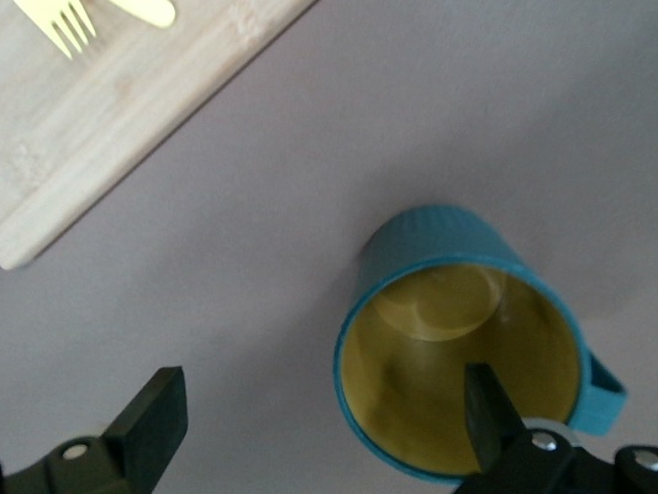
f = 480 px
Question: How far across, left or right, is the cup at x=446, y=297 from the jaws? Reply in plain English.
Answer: For the fingers to line up with the cup at x=446, y=297, the hand should shift 5.7 centimetres right.

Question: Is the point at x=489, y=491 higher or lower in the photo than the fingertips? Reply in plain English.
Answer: In the photo, the point at x=489, y=491 appears lower than the fingertips.

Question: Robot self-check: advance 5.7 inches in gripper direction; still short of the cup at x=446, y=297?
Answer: No

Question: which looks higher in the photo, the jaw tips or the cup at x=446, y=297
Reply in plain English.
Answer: In the photo, the cup at x=446, y=297 appears higher than the jaw tips.

